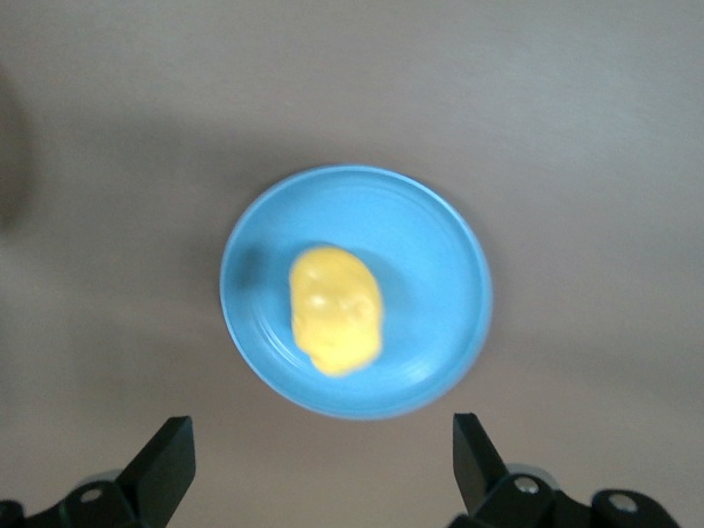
* **point column 174, row 376 depth (from camera) (mm):** 387
* **point column 435, row 468/point column 645, row 168 closer to camera:** point column 645, row 168
* **point column 128, row 114 observed depth (mm):** 323
* **depth of point column 654, row 452 (mm):** 358
